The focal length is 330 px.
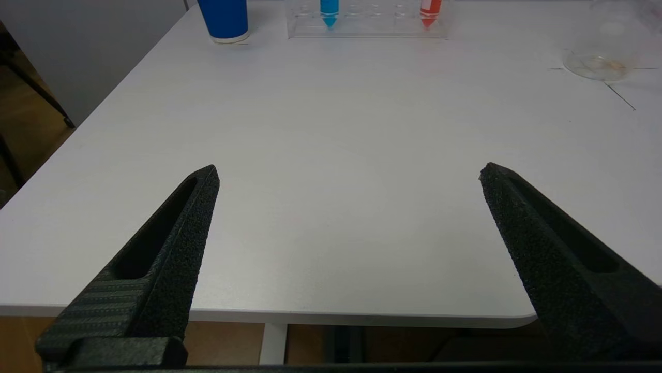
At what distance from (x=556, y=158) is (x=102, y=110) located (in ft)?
1.745

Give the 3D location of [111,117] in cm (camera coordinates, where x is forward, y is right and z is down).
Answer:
(40.6, -26.5, -8.1)

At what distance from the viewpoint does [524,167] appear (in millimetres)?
337

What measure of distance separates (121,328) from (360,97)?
1.279 feet

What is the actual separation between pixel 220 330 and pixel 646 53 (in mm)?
642

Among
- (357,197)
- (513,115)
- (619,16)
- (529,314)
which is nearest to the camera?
(529,314)

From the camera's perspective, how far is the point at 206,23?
0.508 metres

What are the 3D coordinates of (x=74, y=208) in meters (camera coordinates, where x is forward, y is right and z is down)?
(0.312, -0.239, 0.023)

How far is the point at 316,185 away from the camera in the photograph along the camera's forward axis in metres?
0.324

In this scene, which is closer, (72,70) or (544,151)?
(544,151)

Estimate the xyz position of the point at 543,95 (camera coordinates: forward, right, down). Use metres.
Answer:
(0.415, 0.271, -0.112)

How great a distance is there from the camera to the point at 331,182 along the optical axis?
0.327 m

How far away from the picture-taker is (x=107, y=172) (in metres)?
0.343

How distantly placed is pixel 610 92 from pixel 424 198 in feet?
1.025

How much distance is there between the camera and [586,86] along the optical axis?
1.396 feet

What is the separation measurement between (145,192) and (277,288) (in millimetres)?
171

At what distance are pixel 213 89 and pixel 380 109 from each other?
219mm

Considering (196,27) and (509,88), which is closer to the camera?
(509,88)

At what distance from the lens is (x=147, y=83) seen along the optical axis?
450 mm

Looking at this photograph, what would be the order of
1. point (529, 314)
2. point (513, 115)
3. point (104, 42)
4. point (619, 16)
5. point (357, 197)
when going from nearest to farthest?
point (529, 314) < point (357, 197) < point (513, 115) < point (619, 16) < point (104, 42)

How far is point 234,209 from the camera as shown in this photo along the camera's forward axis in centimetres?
30.6

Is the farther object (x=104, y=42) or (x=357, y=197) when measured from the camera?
(x=104, y=42)

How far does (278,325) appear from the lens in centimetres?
26.8
